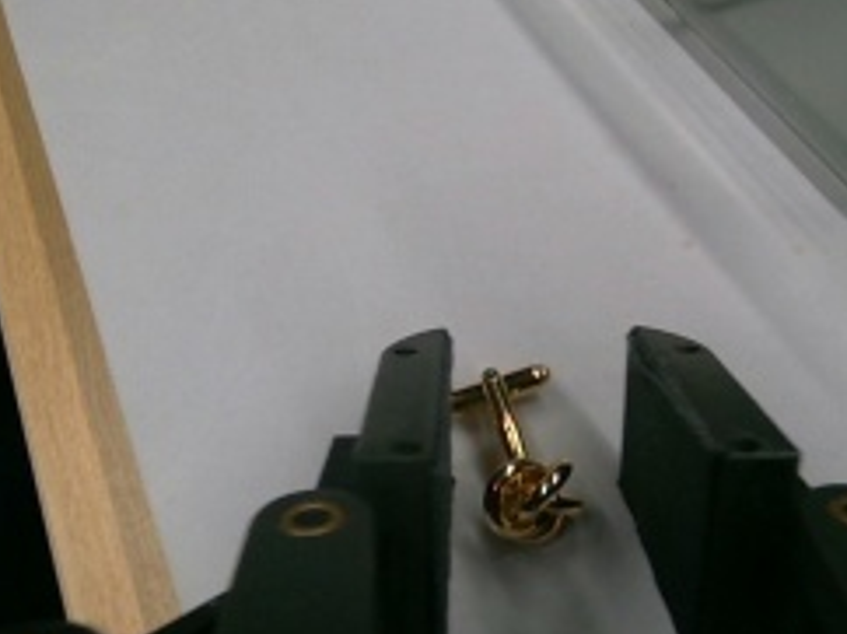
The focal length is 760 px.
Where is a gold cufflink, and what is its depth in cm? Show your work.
Position in the image: (530, 509)
Opposite edges: (495, 371), (539, 540)
Size in the image = √((539 − 495)² + (540 − 371)²) = 175 px
True size ≈ 2.6 cm
Distance from the camera = focal length × true size / size in the image = 760 × 2.6 / 175 = 11.3 cm
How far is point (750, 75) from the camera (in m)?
0.142
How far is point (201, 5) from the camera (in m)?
0.168
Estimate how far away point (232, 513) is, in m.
0.108
